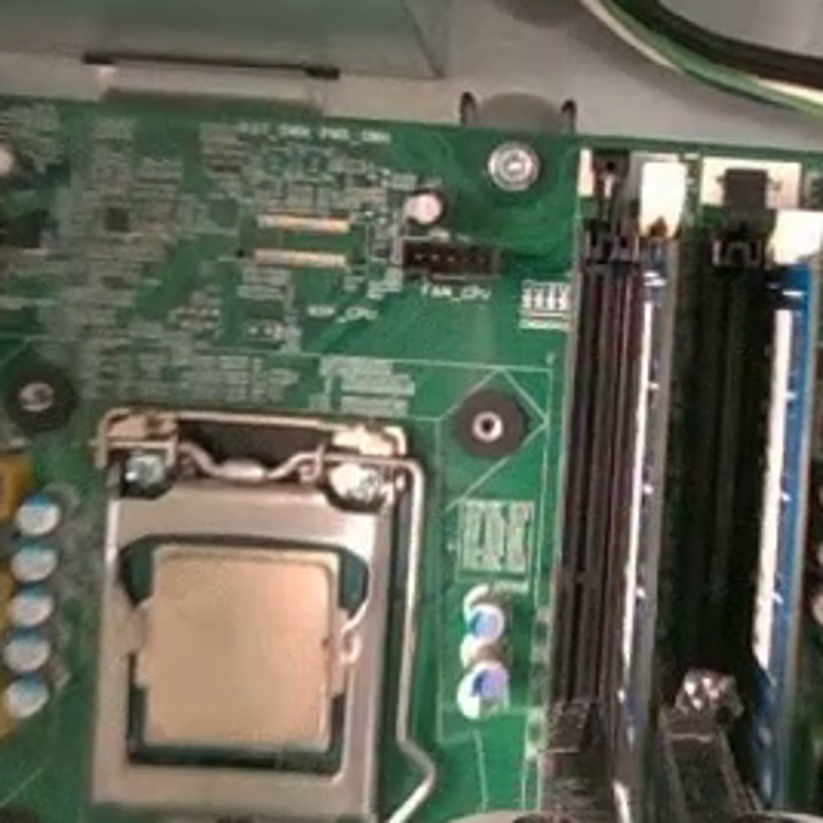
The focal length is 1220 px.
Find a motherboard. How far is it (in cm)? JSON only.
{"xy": [109, 499], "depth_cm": 20.1}
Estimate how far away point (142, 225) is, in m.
0.203
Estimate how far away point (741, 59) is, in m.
0.201
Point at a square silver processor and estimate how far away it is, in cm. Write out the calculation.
Pixel: (237, 621)
Opposite edges: (230, 751), (242, 548)
Span in the image = √((242 − 230)² + (751 − 548)²) = 203 px
Actual span ≈ 3.4 cm
Depth = focal length × actual span ÷ span in the image = 1220 × 3.4 ÷ 203 = 20.4 cm
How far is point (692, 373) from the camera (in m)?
0.195
